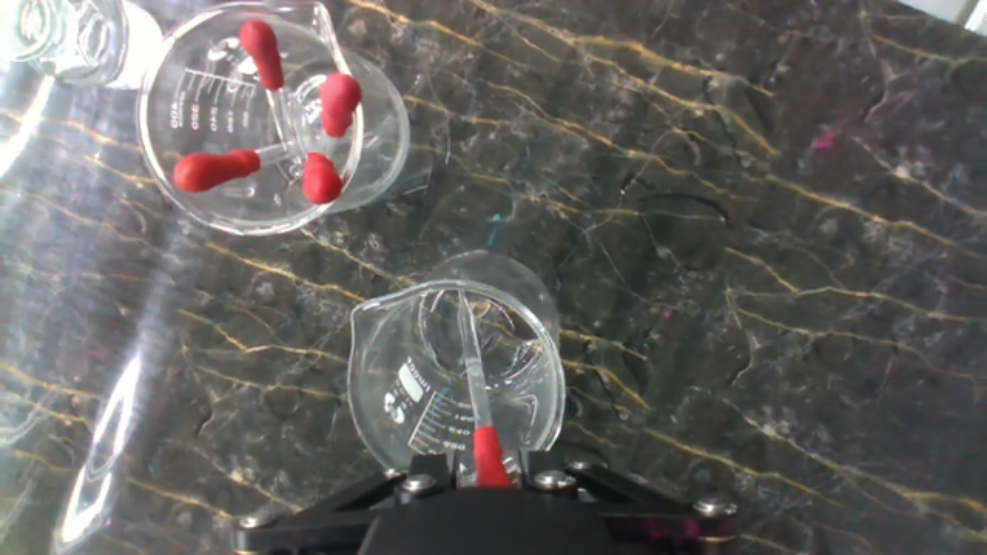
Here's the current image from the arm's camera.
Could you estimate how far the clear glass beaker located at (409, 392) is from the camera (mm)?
About 326mm.
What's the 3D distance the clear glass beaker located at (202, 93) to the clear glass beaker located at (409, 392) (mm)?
About 157mm.
